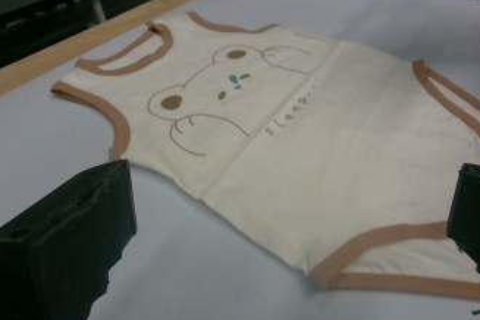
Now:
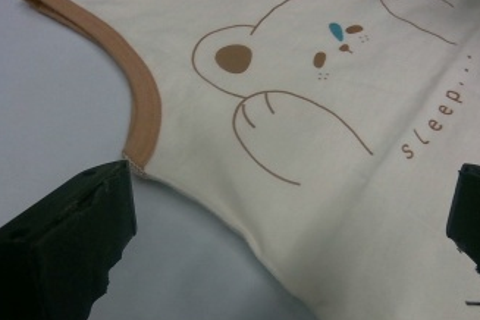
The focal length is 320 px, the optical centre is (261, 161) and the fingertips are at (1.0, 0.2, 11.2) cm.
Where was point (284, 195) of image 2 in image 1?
[196, 160]
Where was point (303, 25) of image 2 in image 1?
[213, 79]
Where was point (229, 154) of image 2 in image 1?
[167, 146]
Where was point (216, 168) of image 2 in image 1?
[160, 153]
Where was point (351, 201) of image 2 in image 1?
[233, 158]
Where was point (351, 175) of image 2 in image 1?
[235, 146]
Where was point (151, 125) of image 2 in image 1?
[125, 139]
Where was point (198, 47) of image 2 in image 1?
[151, 100]
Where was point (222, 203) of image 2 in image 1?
[162, 167]
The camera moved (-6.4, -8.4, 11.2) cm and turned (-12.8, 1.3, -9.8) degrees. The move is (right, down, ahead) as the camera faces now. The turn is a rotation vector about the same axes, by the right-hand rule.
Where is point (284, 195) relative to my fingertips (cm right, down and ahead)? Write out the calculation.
Match in image 1: (196, 160)
Lens distortion: small
Without the rotation = (196, 160) rotated by (12.8, -1.3, 9.8) degrees = (194, 75)
Shift in y = 75 - 195 = -120 px
Pixels from centre = 75 - 161 = -86 px
Depth = (focal length * move down - pixels from centre * move ahead) / shift = (320 * (-8.4) - (-86) * 11.2) / (-120) = (-2688 - (-963.2)) / (-120) = -1724.8 / (-120) = 14.4 cm
Right of the camera = (x - centre x) * depth / focal length = (284 - 261) * 14.4 / 320 = 1.0 cm
Down from the camera = (y - centre y) * depth / focal length = (195 - 161) * 14.4 / 320 = 1.5 cm
From the fingertips = (right, down, depth) - fingertips = (1.0, 1.5, 14.4) - (1.0, 0.2, 11.2) = (0.0, 1.3, 3.2) cm
Is that point where the fingertips would close? no
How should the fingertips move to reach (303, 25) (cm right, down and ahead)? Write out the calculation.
Match in image 1: (213, 79)
Lens distortion: small
Without the rotation = (213, 79) rotated by (12.8, -1.3, 9.8) degrees = (223, -12)
Shift in x = 223 - 303 = -80 px
Pixels from centre = 223 - 261 = -38 px
Depth = (focal length * move right - pixels from centre * move ahead) / shift = (320 * (-6.4) - (-38) * 11.2) / (-80) = (-2048 - (-425.6)) / (-80) = -1622.4 / (-80) = 20.3 cm
Right of the camera = (x - centre x) * depth / focal length = (303 - 261) * 20.3 / 320 = 2.7 cm
Down from the camera = (y - centre y) * depth / focal length = (25 - 161) * 20.3 / 320 = -8.6 cm
From the fingertips = (right, down, depth) - fingertips = (2.7, -8.6, 20.3) - (1.0, 0.2, 11.2) = (1.7, -8.8, 9.1) cm
Is that point where the fingertips would close? no
